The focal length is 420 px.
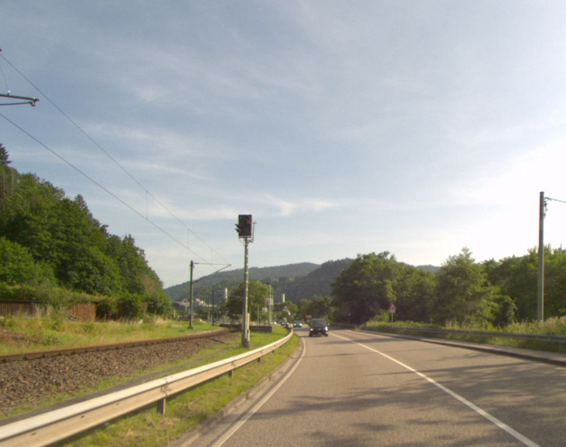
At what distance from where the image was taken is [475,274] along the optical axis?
3067cm

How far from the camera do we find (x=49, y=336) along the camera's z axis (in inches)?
871

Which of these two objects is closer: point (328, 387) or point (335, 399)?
point (335, 399)

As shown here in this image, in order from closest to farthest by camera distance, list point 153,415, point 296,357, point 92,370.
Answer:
point 153,415 → point 92,370 → point 296,357

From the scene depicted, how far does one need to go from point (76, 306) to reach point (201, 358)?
30723 millimetres

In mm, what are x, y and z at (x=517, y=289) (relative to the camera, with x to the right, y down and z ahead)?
(36390, 9293, 58956)

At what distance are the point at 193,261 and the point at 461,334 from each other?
102ft

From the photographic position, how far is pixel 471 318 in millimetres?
28504

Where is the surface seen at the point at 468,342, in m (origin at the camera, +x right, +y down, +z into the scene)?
(9.88, 6.11, 20.24)

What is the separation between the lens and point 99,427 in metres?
4.73

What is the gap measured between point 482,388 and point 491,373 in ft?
7.43

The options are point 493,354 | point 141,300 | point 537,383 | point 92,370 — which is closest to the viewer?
point 537,383

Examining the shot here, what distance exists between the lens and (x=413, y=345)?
22.1 metres

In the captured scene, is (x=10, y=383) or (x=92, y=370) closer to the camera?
(x=10, y=383)

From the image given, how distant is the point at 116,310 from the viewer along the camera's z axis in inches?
1943

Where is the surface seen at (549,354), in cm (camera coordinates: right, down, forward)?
(917, 426, 1241)

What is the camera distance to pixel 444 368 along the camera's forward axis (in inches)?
458

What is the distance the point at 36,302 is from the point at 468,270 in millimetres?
37635

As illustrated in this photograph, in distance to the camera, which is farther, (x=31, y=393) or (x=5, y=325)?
(x=5, y=325)

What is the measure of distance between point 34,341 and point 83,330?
8825 millimetres

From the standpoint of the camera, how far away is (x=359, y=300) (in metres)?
69.7

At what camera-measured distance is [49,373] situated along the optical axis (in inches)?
375

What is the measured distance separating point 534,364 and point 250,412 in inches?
345
